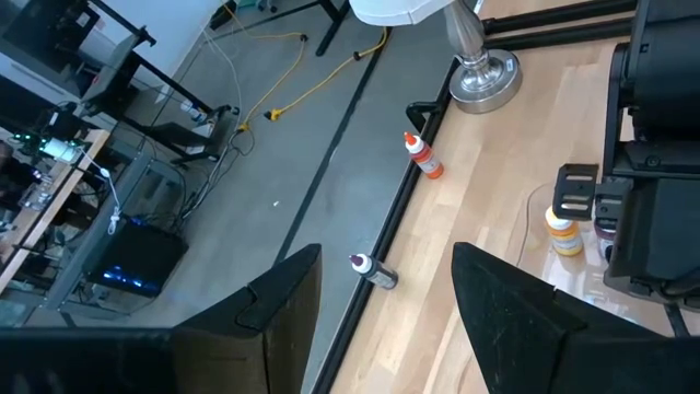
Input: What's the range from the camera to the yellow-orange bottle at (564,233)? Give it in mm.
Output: 420 mm
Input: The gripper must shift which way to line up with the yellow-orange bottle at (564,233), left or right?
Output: right
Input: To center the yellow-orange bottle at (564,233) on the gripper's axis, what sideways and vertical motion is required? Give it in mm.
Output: right by 241 mm and down by 125 mm
